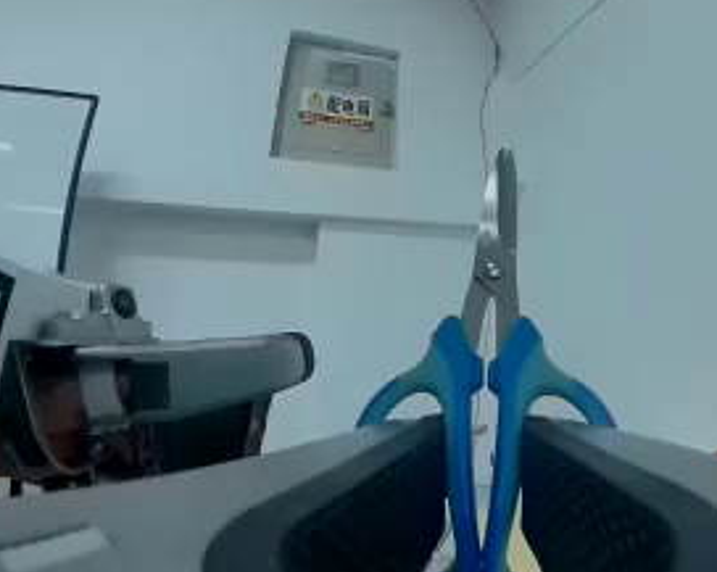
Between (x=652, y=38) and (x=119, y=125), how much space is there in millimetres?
1777

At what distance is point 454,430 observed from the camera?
0.11m

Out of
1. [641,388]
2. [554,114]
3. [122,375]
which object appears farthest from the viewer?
[554,114]

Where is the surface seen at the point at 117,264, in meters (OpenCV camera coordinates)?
(-0.869, -0.056, 1.420)

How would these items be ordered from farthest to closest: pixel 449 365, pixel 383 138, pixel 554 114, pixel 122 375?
pixel 383 138, pixel 554 114, pixel 122 375, pixel 449 365

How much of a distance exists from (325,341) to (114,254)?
819 millimetres

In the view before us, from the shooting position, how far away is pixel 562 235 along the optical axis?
3.954 ft

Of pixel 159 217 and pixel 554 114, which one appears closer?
pixel 554 114

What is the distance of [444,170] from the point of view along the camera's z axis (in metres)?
1.51

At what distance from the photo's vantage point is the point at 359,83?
1.52 m

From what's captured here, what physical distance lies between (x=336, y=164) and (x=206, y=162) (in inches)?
18.06

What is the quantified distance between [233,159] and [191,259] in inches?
15.07

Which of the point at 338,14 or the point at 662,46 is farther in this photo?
the point at 338,14

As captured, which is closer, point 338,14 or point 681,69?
point 681,69

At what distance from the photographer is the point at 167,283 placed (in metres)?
1.44

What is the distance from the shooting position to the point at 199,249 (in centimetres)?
146.8

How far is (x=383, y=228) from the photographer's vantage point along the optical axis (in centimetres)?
149.1

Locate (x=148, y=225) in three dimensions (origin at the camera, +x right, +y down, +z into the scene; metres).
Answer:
(-0.768, -0.200, 1.447)

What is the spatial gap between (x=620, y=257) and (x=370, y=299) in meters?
0.87

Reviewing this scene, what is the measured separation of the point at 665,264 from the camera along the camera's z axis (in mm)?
799

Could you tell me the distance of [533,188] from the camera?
1367mm

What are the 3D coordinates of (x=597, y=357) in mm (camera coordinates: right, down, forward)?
(702, 238, 1056)

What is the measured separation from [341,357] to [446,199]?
712 mm
